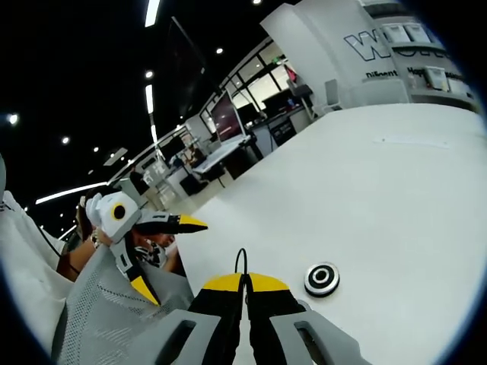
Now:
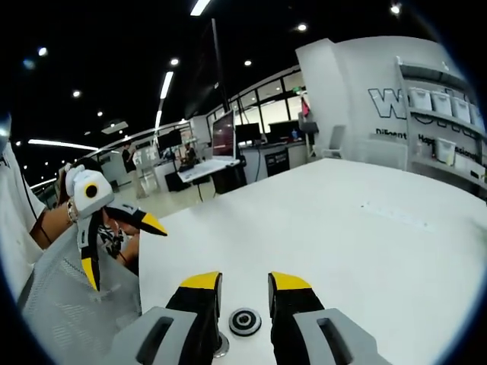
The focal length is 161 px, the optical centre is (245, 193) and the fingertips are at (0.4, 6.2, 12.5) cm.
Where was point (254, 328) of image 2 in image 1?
[333, 285]
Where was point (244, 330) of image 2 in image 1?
[323, 288]
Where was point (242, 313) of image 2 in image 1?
[318, 269]
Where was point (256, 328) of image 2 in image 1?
[334, 285]
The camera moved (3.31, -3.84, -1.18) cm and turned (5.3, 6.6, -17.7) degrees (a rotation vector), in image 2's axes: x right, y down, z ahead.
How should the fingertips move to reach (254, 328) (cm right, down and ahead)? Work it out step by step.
In image 1: (333, 285)
Lens distortion: too large to triangulate
Estimated depth ≈ 14.9 cm
Right of the camera ≈ 1.1 cm
Down from the camera ≈ 16.9 cm
From the fingertips = (right, down, depth) - fingertips = (1.1, 16.9, 14.9) - (0.4, 6.2, 12.5) = (0.7, 10.7, 2.4) cm
Would the fingertips close on that exact spot? no
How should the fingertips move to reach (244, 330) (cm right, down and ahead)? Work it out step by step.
In image 1: (323, 288)
Lens distortion: too large to triangulate
Estimated depth ≈ 14.8 cm
Right of the camera ≈ -0.1 cm
Down from the camera ≈ 17.1 cm
From the fingertips = (right, down, depth) - fingertips = (-0.1, 17.1, 14.8) - (0.4, 6.2, 12.5) = (-0.5, 10.9, 2.3) cm
Would the fingertips close on that exact spot? no
